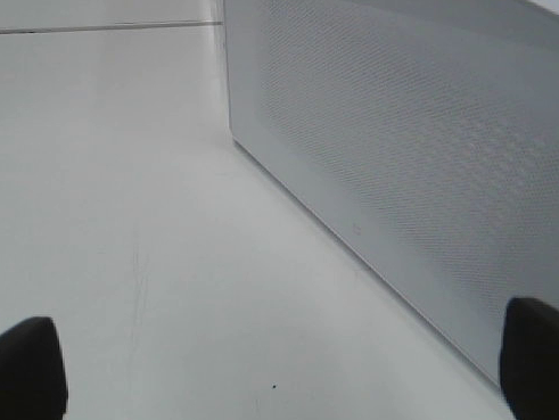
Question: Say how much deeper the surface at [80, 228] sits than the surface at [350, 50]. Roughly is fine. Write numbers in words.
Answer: thirteen centimetres

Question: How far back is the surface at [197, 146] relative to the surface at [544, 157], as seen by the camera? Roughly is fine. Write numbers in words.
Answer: twenty-nine centimetres

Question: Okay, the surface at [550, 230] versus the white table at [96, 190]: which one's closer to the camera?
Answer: the surface at [550, 230]

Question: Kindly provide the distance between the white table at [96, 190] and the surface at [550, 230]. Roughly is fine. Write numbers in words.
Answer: thirty-eight centimetres

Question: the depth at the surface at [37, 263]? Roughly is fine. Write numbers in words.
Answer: forty-six centimetres

